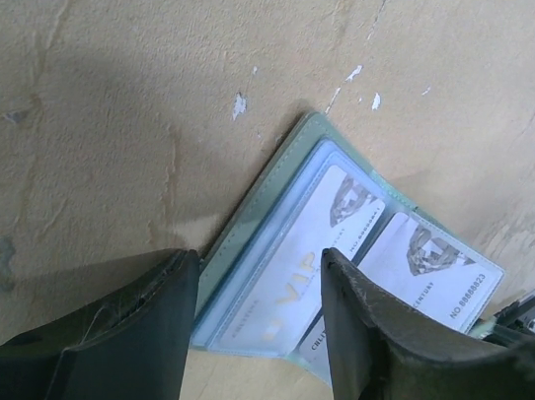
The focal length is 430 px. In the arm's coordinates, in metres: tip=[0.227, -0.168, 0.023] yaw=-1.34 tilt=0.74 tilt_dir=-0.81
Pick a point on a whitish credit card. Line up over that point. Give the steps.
Whitish credit card: at (336, 221)
Where the gripper would land: (233, 237)
Error right in the image ~ 0.047 m
Error up in the image ~ -0.008 m, after correcting for the viewing angle (in raw pixels, the point is above the landing spot)
Image right, in the arm's axes = (cos(yaw), sin(yaw)) = (cos(-1.34), sin(-1.34)) = (0.229, -0.973)
Image up, in the arm's axes = (-sin(yaw), cos(yaw)) = (0.973, 0.229)
Move = error right * image right + error up * image up = 0.047 * (0.229, -0.973) + (-0.008) * (0.973, 0.229) = (0.003, -0.048) m
New position = tip + move = (0.227, -0.168) + (0.003, -0.048) = (0.230, -0.216) m
Length of the move = sqrt(0.003**2 + (-0.048)**2) = 0.048 m
Already lined up (within 0.02 m)? 0.048 >= 0.02, so no
